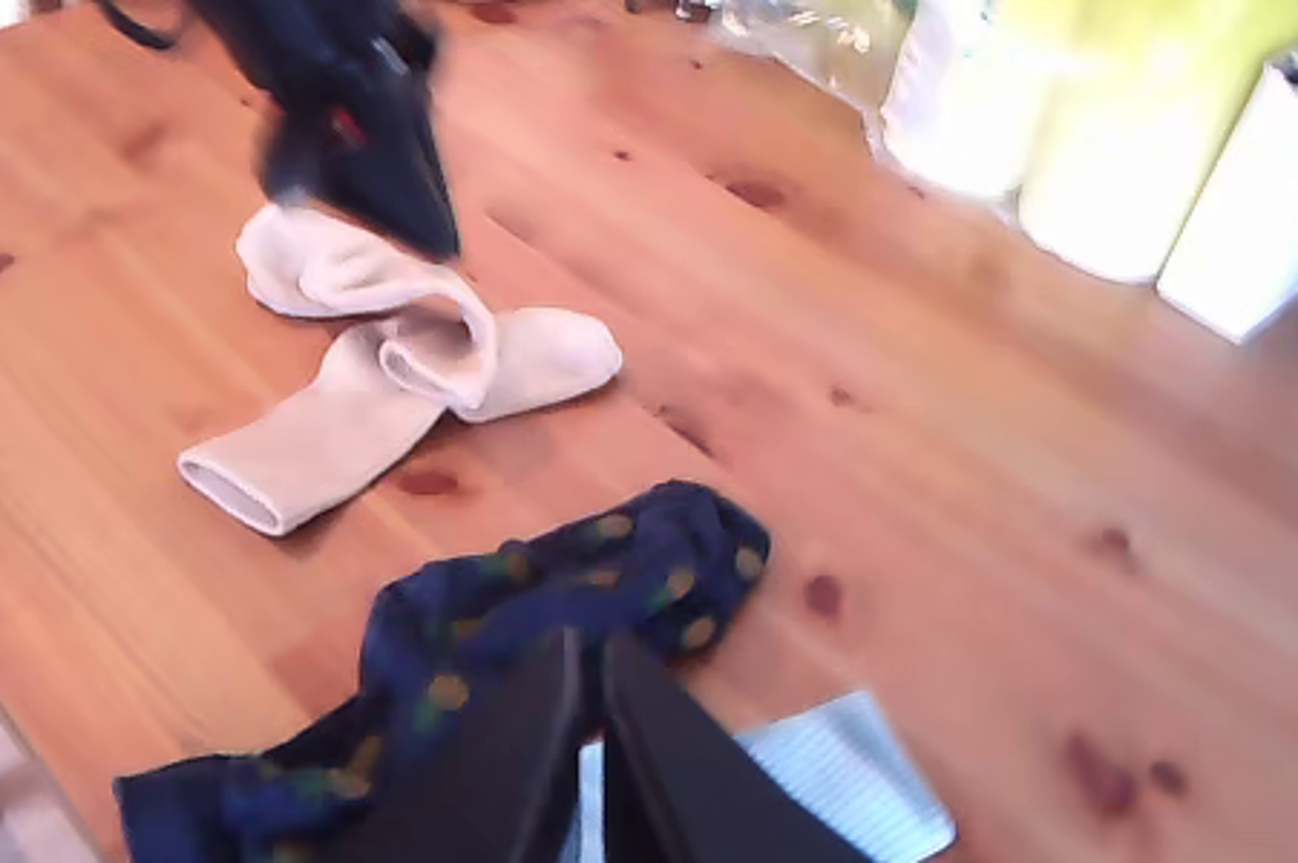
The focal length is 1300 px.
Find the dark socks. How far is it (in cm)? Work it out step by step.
Location: (496, 634)
Edge pixels: (130, 855), (741, 507)
Size in pixels = sqrt((741 - 130)**2 + (855 - 507)**2) = 703 px
Physical size ~ 28.3 cm
Depth = focal length * physical size / size in pixels = 1300 * 28.3 / 703 = 52.3 cm
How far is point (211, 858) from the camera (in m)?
0.422
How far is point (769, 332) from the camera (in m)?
0.711
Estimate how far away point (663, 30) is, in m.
0.970
